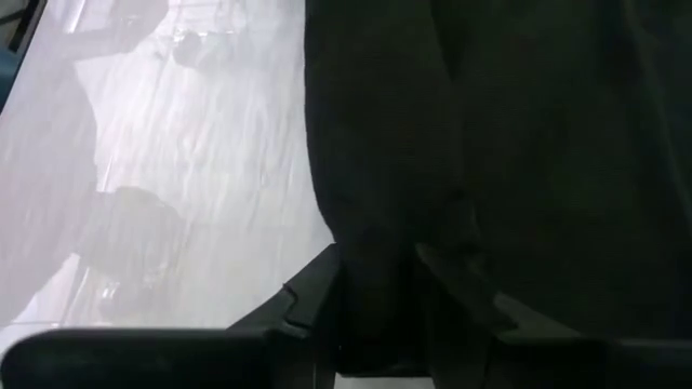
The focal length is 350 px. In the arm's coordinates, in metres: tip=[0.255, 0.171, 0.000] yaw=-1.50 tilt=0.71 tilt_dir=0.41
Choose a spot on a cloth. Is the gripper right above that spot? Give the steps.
Cloth: pixel (377, 269)
Going straight down, the gripper lands at: (381, 255)
Offset right in the image ≈ 0.000 m
Offset up in the image ≈ -0.005 m
Image right, in the arm's axes = (cos(yaw), sin(yaw)) = (cos(-1.50), sin(-1.50)) = (0.071, -0.997)
Image up, in the arm's axes = (-sin(yaw), cos(yaw)) = (0.997, 0.071)
Move = offset right × image right + offset up × image up = 0.000 × (0.071, -0.997) + (-0.005) × (0.997, 0.071) = (-0.005, 0.000) m
New position = tip + move = (0.255, 0.171) + (-0.005, 0.000) = (0.250, 0.171) m
Length of the move = √((-0.005)² + 0.000²) = 0.005 m
Lined up (within 0.02 m)? 0.005 < 0.02, so yes
